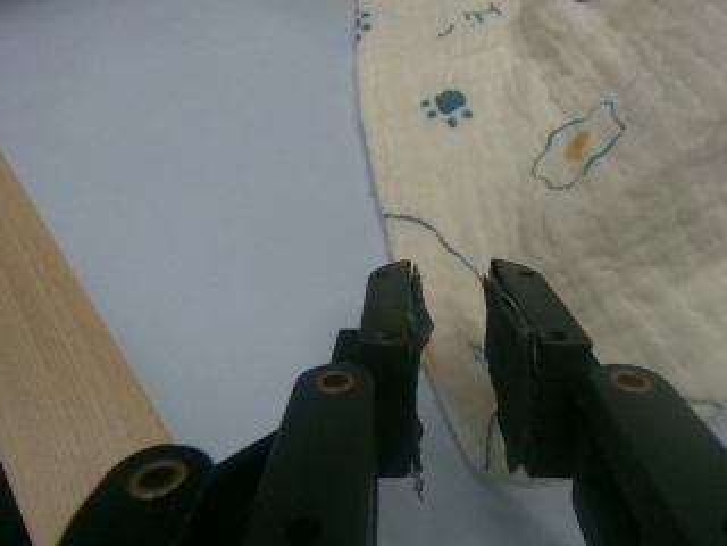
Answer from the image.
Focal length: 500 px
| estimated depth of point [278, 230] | 7 inches |
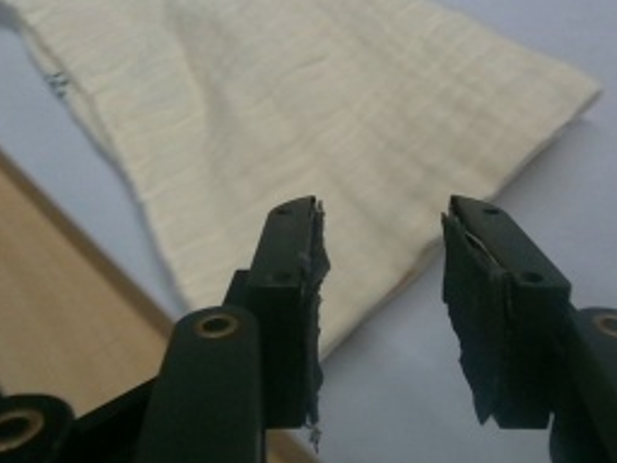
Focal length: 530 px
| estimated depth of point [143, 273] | 7 inches |
